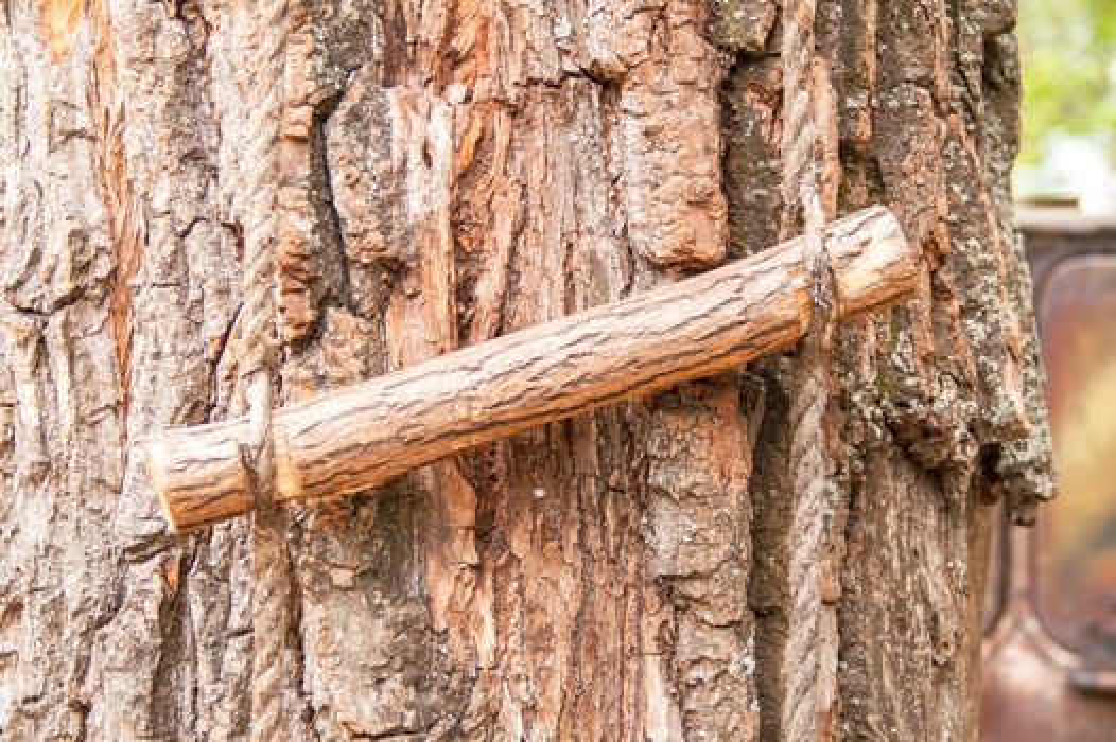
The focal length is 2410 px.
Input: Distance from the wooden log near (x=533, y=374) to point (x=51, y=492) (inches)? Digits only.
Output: 12.1
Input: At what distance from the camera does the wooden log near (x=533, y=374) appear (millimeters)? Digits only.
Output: 1252
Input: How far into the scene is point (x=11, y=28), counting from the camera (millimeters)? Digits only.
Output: 1391
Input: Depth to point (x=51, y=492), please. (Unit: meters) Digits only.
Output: 1.370
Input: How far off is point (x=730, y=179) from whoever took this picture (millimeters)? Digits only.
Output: 1340
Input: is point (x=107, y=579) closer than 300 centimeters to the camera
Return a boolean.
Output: true
